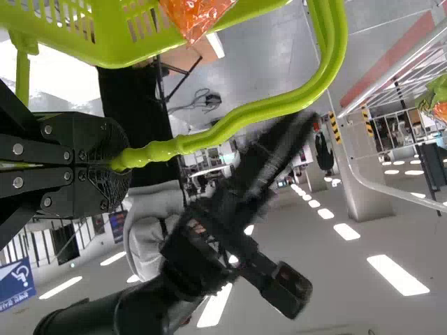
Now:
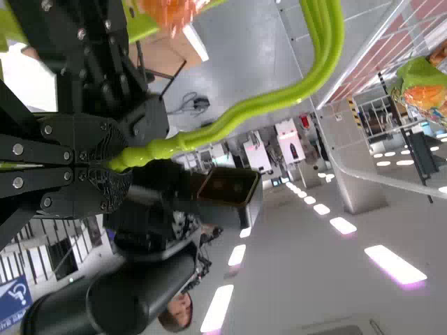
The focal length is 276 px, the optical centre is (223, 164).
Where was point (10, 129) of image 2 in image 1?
on the gripper
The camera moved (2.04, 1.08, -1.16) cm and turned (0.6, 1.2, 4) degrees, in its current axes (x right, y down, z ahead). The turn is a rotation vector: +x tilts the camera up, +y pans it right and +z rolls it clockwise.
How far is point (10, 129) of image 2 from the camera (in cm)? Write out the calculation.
In image 1: it moves with the camera, so can't triangulate
Depth ~ 12.2 cm
